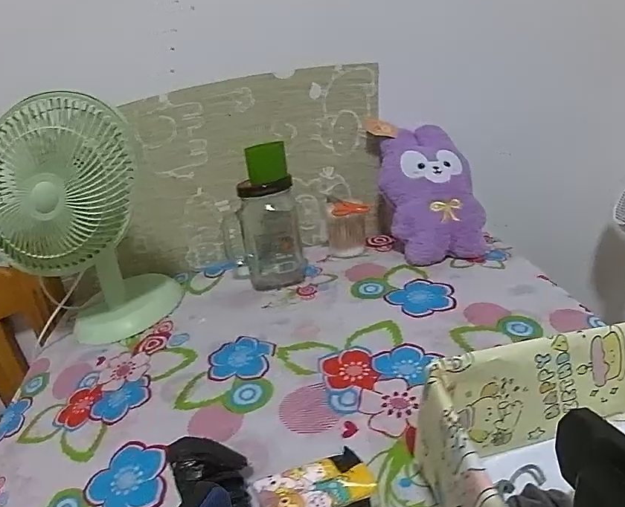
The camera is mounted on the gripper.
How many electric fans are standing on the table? There is one electric fan standing on the table.
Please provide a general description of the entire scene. The photo shows a table covered with a colourful floral cloth, set against a pale wall. A light green fan, a glass jar with a handle, a small container of thin sticks and a purple plush toy stand towards the back. A brightly printed packet lies near the front, beside a pale yellow patterned storage box with dark items in it.
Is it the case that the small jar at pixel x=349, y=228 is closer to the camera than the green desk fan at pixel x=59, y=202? No
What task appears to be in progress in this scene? Possibly tidying items on a table
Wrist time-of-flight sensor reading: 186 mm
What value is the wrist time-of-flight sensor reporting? The wrist time-of-flight sensor is reporting 186 mm.
